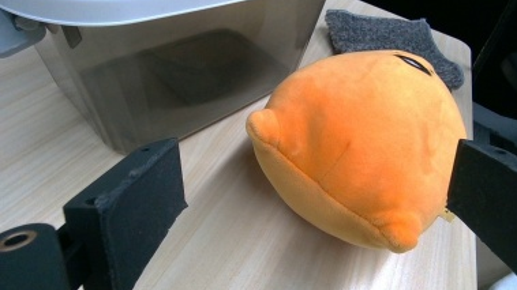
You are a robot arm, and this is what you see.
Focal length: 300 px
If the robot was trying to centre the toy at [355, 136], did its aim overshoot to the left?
Yes.
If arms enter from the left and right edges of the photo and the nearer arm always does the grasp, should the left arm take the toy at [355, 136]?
No.
